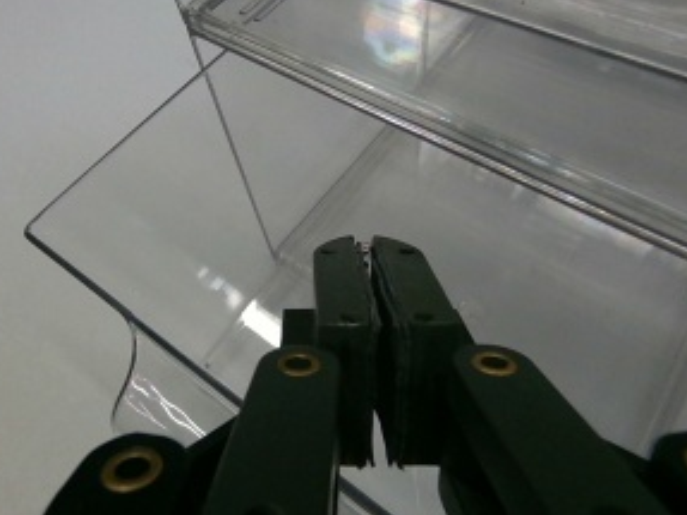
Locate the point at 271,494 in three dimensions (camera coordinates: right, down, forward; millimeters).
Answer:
(-7, 23, 50)

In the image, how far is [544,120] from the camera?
0.242 m

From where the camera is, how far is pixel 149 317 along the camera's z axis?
0.674 feet

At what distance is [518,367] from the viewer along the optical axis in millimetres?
72

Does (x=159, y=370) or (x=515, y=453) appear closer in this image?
(x=515, y=453)

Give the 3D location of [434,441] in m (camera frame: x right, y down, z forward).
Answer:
(0.014, 0.028, 0.080)

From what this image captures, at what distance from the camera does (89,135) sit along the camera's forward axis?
0.261 meters

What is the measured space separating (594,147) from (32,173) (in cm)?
26.6

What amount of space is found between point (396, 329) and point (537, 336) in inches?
5.09

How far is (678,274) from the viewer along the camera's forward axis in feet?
0.653

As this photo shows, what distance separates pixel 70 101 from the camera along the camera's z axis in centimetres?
27.5

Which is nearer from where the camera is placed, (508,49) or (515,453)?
(515,453)

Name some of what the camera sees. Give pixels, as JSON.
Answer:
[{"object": "clear tray", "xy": [159, 235]}]

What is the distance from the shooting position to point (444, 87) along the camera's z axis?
0.258m

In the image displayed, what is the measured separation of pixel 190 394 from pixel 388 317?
13.0 cm

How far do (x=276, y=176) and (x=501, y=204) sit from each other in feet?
0.324

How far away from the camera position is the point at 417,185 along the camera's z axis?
0.228 meters

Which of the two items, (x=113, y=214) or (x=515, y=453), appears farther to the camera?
(x=113, y=214)
